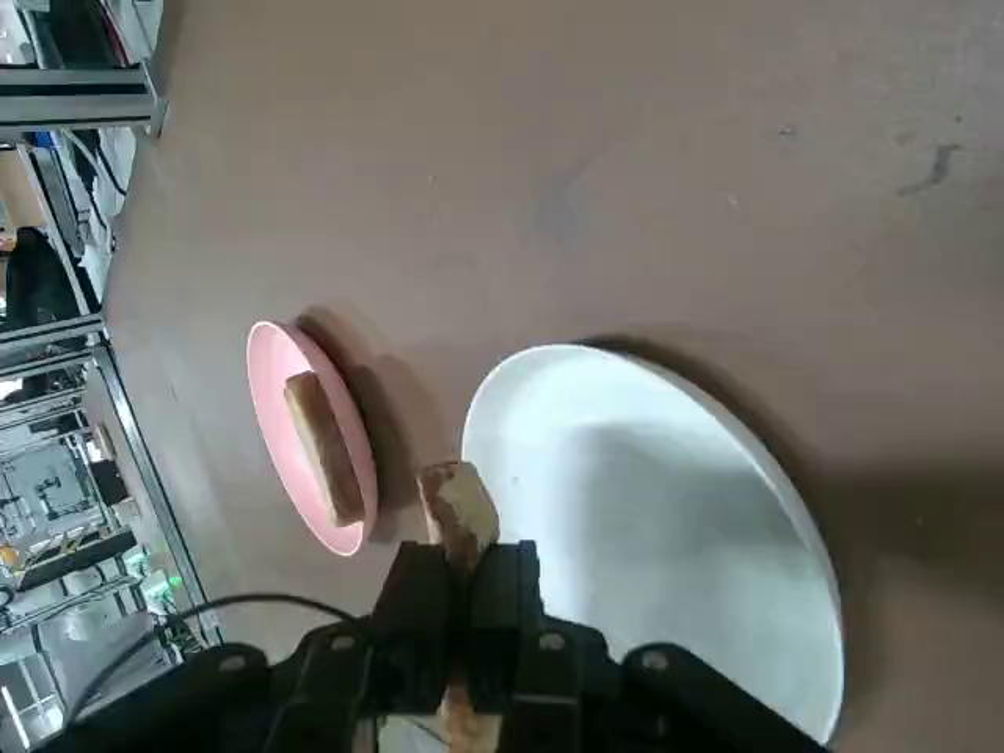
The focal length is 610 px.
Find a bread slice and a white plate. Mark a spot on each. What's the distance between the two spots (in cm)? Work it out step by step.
Bread slice: pixel (316, 422), depth ≈ 37.3 cm
White plate: pixel (675, 534), depth ≈ 23.2 cm
Difference in the image plane ≈ 18.5 cm
Depth difference = 37.3 - 23.2 = 14.1 cm
Straight-line distance = sqrt(difference in the image plane^2 + depth difference^2) = sqrt(18.5^2 + 14.1^2) = 23.3 cm
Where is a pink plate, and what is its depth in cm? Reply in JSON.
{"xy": [280, 364], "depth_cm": 51.5}
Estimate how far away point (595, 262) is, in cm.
22.8
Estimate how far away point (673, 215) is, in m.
0.20
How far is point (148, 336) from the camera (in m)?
1.09
